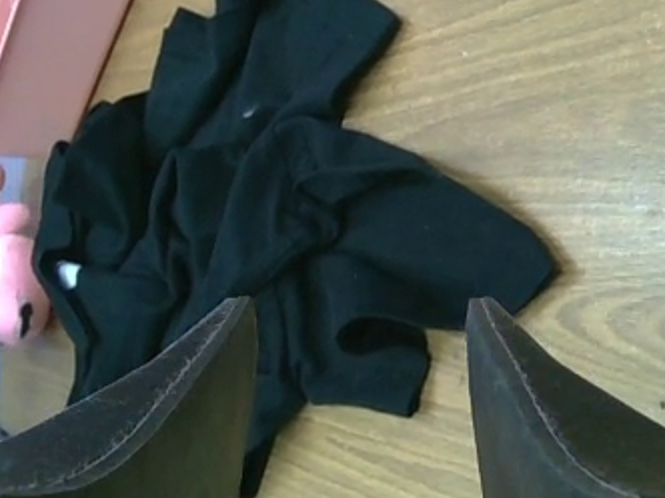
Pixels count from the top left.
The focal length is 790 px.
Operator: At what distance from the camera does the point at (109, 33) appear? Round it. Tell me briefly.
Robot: 64 cm, roughly.
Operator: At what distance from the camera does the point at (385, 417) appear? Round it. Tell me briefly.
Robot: 35 cm, roughly.
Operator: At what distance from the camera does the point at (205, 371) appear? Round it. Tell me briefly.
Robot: 11 cm, roughly.
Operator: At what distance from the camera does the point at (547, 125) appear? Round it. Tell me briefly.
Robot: 29 cm, roughly.
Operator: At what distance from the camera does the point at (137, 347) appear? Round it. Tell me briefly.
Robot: 49 cm, roughly.
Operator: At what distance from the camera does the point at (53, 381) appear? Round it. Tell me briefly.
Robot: 70 cm, roughly.
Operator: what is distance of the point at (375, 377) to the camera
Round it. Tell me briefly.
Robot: I'd estimate 35 cm.
